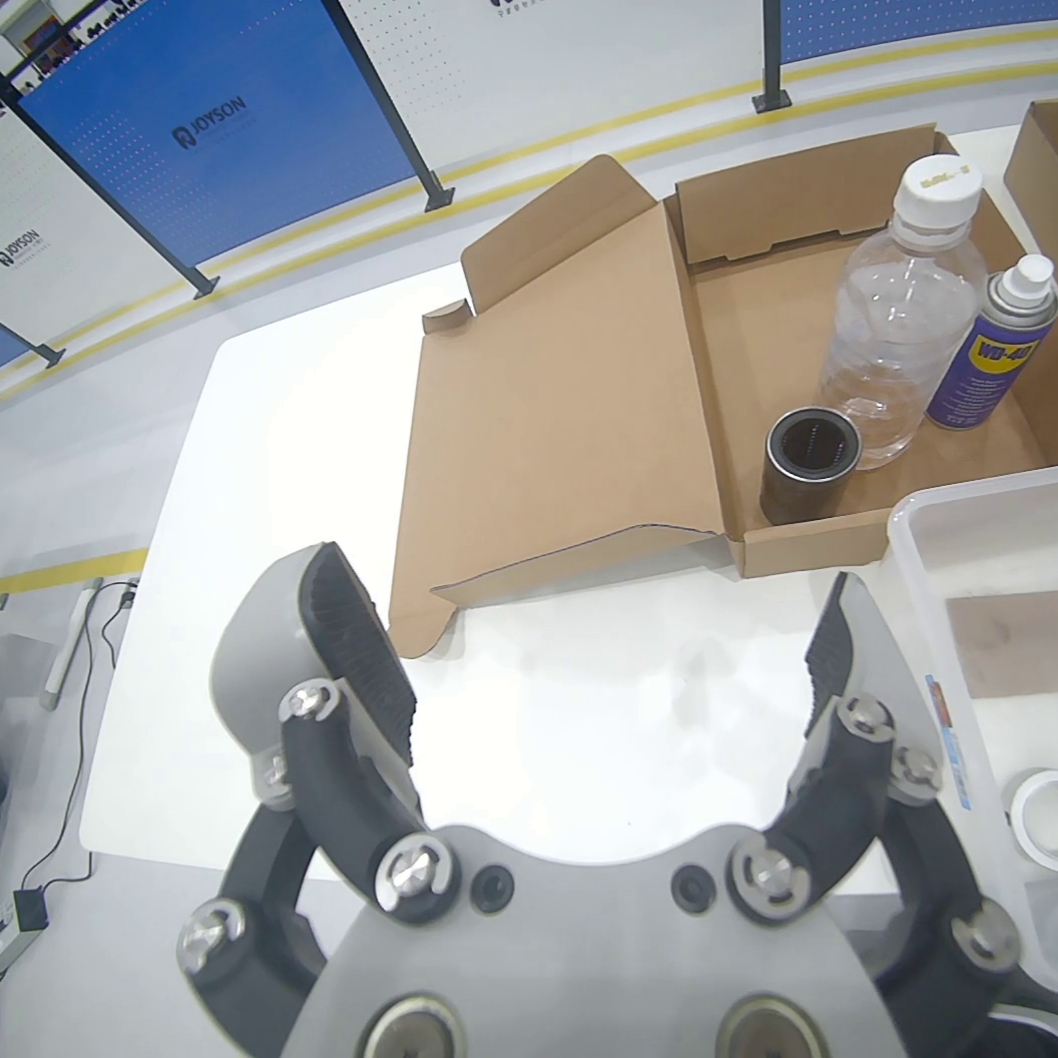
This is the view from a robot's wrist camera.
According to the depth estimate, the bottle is 9 in from the camera.
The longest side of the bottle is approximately 5 in.
